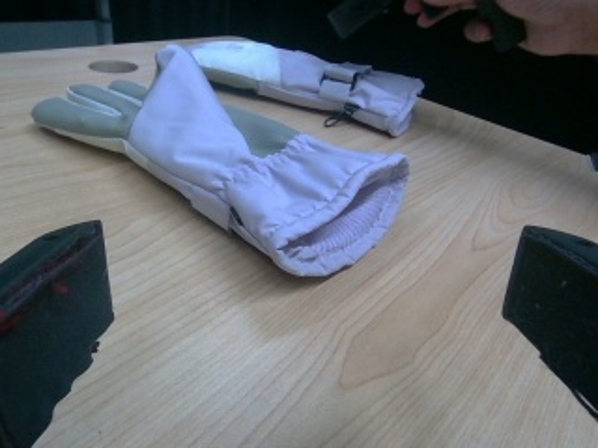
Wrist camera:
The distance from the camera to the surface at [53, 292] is six centimetres.
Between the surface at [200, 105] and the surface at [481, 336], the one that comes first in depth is the surface at [481, 336].
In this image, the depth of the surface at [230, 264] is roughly nineteen centimetres.
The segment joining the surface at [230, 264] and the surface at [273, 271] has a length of two centimetres.
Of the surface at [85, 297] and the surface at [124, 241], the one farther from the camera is the surface at [124, 241].
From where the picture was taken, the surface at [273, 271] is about nineteen centimetres away.
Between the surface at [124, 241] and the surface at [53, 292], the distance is fourteen centimetres.
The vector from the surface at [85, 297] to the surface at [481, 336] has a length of sixteen centimetres.
